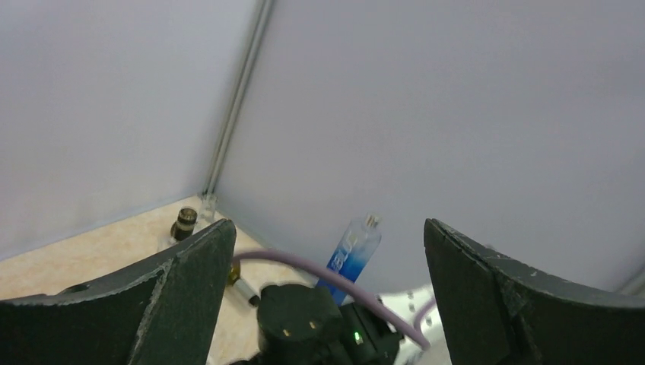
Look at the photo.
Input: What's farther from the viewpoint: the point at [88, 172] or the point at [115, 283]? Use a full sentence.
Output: Ranking the point at [88, 172] and the point at [115, 283] by depth, the farther comes out as the point at [88, 172].
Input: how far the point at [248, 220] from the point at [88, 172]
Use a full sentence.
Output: The direct distance between the point at [248, 220] and the point at [88, 172] works out to 46.9 cm.
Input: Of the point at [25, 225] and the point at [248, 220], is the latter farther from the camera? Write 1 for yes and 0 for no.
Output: 1
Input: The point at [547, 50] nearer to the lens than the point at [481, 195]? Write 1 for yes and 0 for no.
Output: 1
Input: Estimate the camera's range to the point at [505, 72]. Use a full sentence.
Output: Seen from the camera, the point at [505, 72] lies at a depth of 66.3 cm.
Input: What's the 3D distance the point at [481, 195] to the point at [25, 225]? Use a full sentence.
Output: The distance from the point at [481, 195] to the point at [25, 225] is 95.2 cm.
